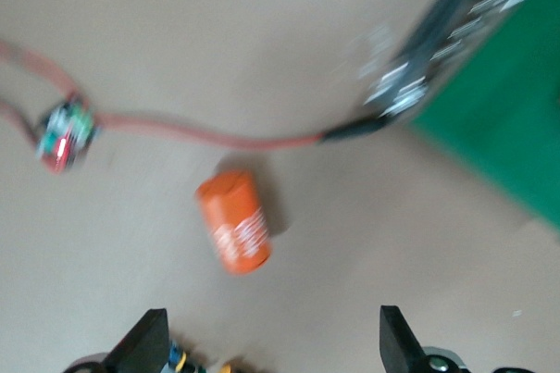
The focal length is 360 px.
<question>How far off is the small circuit board seen at 62,135 from whoever took this picture? In cm, please. Just the number.</question>
<answer>30.0</answer>
<question>Aligning with the small circuit board seen at 62,135. Lateral correction? Vertical correction? In cm, please. Just the number. Count left and up as positive.</question>
<answer>[19.0, 8.7]</answer>
